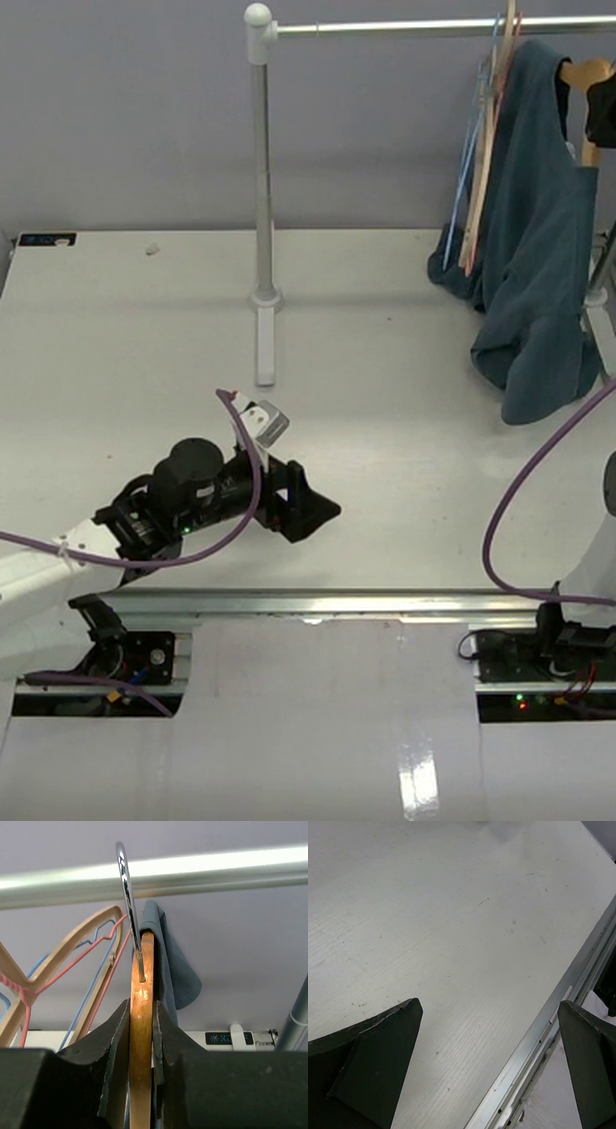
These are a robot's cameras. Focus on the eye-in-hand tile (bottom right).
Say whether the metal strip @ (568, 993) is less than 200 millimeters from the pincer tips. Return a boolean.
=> False
